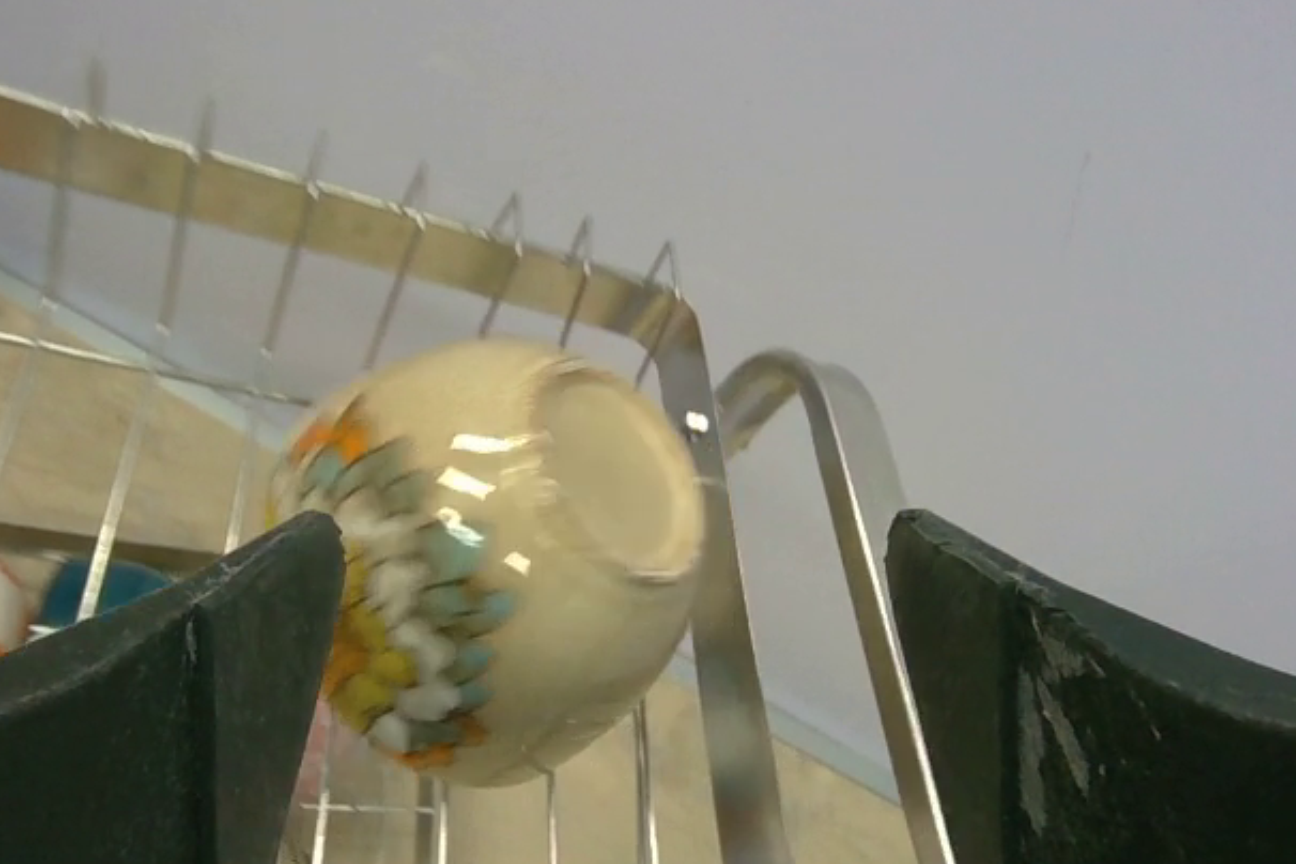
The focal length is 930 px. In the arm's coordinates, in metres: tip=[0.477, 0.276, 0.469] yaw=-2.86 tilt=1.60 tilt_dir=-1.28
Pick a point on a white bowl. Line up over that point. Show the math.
White bowl: pixel (497, 469)
Going straight down, the gripper lands at: (490, 674)
Offset right in the image ≈ -0.010 m
Offset up in the image ≈ 0.033 m
Image right, in the arm's axes = (cos(yaw), sin(yaw)) = (cos(-2.86), sin(-2.86)) = (-0.961, -0.278)
Image up, in the arm's axes = (-sin(yaw), cos(yaw)) = (0.278, -0.961)
Move = offset right × image right + offset up × image up = -0.010 × (-0.961, -0.278) + 0.033 × (0.278, -0.961) = (0.019, -0.029) m
Goal = tip + move = (0.477, 0.276) + (0.019, -0.029) = (0.496, 0.247) m
Distance to move = √(0.019² + (-0.029)²) = 0.035 m
Lined up already (within 0.02 m)? 0.035 ≥ 0.02, so no
